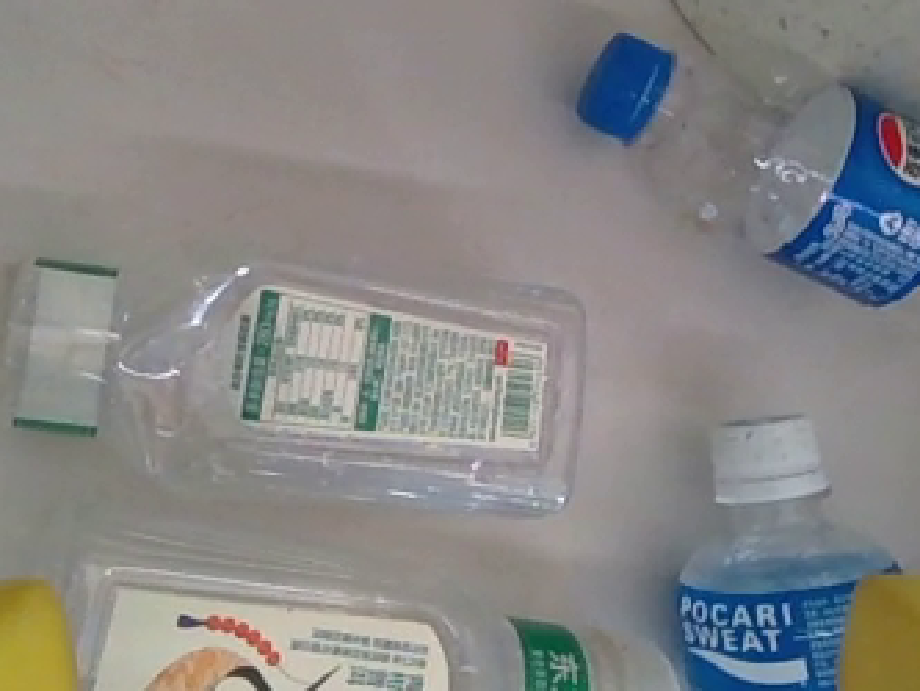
For the white label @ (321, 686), the stationary target, which direction must the white cap @ (763, 460) be moved horizontally in the image?
Answer: Left.
Does the gripper undershoot the white cap @ (763, 460) with its fingertips when it advances 10 cm in its pointing direction? Reply YES or NO.
Answer: YES.
Reply with right or left: which side of the white label is the blue-capped bottle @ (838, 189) on in the image?
Answer: Right.
Moving forward 5 cm, would the gripper's fingertips stop short of the white label? Reply YES or NO.
Answer: YES.
To put the white cap @ (763, 460) at the blue-capped bottle, which way in the frame must it move? Answer with up or down.
Answer: Up.
Which vertical direction in the frame gets the white cap @ (763, 460) over to the white label?
Answer: Down.
